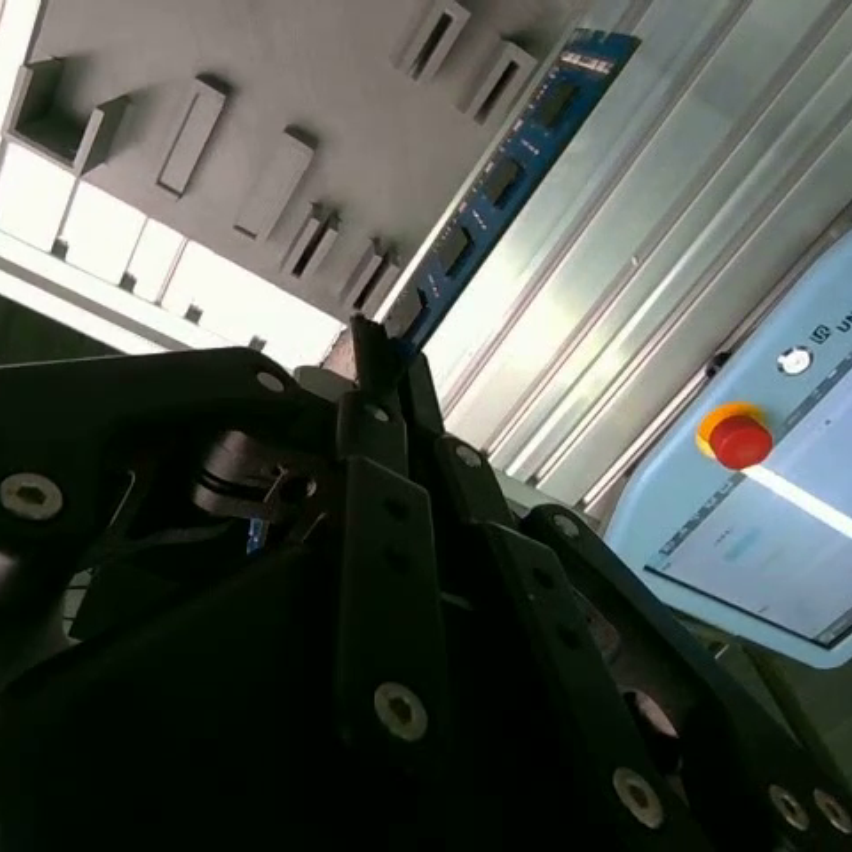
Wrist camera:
(1) Jaw opening for the red button?
Solution: 30 mm
(2) How far is the red button @ (741,442) from the grey fixture block @ (196,123)?
Solution: 326 mm
